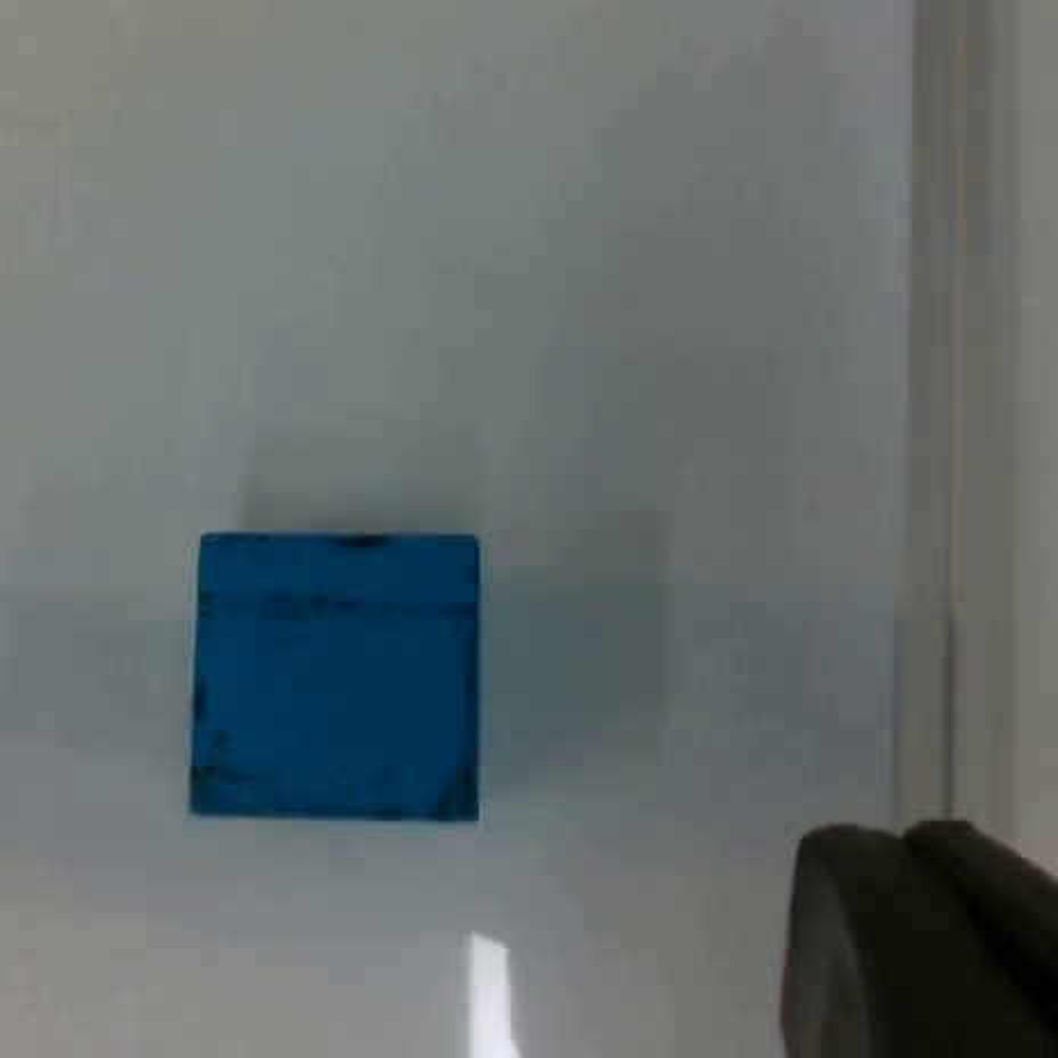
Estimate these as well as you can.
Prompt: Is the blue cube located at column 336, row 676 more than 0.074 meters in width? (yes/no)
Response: no

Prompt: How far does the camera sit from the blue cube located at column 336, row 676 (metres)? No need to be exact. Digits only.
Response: 0.24

